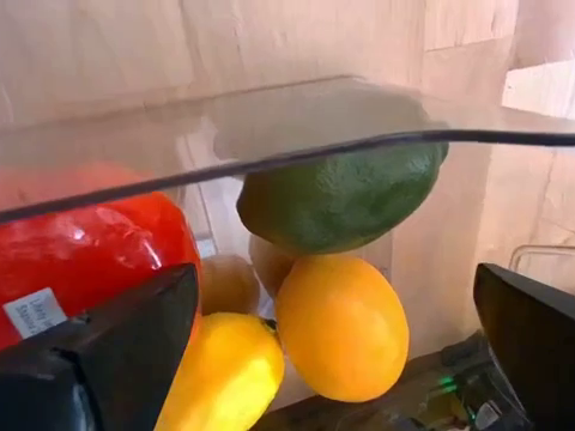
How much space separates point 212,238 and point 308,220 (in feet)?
0.220

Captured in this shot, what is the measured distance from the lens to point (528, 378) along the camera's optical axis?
8.8 centimetres

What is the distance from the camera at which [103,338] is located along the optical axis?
0.215 ft

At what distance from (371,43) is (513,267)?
0.611ft

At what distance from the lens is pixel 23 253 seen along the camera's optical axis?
92 mm

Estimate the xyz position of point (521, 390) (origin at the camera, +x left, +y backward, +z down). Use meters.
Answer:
(-0.056, -0.090, 0.042)

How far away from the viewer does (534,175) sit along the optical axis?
220 millimetres

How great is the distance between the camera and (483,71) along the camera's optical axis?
0.582 feet

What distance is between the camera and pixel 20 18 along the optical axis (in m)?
0.120

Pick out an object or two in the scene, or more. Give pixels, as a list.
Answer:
- clear tray [283, 157]

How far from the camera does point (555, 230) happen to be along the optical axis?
251 millimetres

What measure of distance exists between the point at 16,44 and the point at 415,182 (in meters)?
0.130

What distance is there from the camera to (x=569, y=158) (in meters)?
0.223

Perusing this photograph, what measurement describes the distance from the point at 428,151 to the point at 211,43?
83 millimetres

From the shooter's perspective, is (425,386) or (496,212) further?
(425,386)

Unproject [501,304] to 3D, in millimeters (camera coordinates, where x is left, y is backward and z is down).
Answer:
(-55, -97, 23)

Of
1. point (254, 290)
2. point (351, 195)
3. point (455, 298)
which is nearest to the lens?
point (351, 195)

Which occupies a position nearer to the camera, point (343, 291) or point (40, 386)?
point (40, 386)
